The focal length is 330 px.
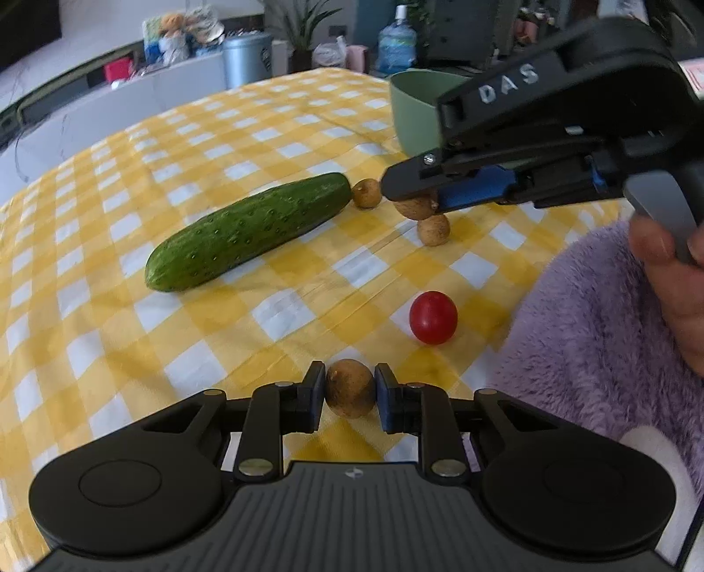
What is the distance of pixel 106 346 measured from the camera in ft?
0.528

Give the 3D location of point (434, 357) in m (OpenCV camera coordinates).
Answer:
(0.045, 0.035, 0.178)

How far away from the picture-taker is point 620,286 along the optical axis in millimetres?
114

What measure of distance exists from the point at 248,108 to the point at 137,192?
22.5 cm

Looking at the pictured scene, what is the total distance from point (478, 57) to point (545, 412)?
3773 mm

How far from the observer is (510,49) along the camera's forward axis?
3115 mm

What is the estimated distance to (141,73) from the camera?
1074 millimetres

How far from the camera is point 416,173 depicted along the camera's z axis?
145mm

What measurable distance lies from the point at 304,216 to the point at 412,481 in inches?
7.34

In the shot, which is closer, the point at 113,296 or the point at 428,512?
the point at 428,512

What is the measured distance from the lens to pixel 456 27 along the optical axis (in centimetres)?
208.6

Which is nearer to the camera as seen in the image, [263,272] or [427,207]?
[427,207]

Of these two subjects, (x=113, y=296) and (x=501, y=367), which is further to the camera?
(x=113, y=296)

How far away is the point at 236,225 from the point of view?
188 millimetres

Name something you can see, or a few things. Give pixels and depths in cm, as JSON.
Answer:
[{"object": "purple fluffy sleeve", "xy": [593, 330], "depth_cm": 11.6}, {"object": "red cherry tomato", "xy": [433, 317], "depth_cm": 17.2}, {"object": "small brown fruit", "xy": [350, 387], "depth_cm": 13.0}, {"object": "cucumber", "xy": [248, 231], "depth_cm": 19.2}]

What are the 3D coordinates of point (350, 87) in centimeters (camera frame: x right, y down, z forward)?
(-0.5, -34.3, 47.2)

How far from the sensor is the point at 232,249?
190 millimetres

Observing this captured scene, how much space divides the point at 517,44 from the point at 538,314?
5096mm
